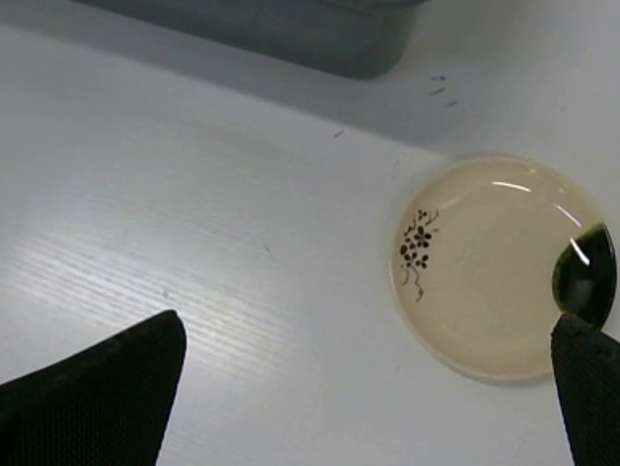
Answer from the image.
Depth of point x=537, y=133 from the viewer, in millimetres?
443 millimetres
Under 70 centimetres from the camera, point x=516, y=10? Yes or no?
Yes
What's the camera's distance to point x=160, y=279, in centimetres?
43 centimetres
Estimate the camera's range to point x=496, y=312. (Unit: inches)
16 inches
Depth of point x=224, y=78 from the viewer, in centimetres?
47 centimetres
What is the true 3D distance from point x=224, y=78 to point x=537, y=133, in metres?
0.23 metres
